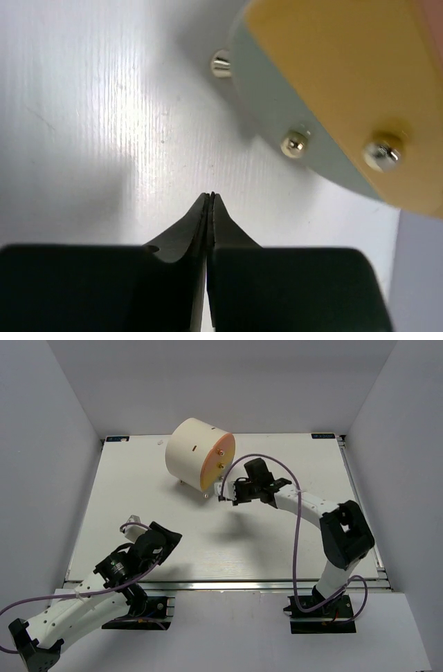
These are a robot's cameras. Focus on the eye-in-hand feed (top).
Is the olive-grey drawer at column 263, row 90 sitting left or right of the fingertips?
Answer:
Right for the olive-grey drawer at column 263, row 90.
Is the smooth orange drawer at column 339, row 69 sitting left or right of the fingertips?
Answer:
Right for the smooth orange drawer at column 339, row 69.
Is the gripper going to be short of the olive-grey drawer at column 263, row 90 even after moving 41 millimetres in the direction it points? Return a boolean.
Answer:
true
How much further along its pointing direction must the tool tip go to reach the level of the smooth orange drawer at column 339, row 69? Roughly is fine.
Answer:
4 centimetres ahead.
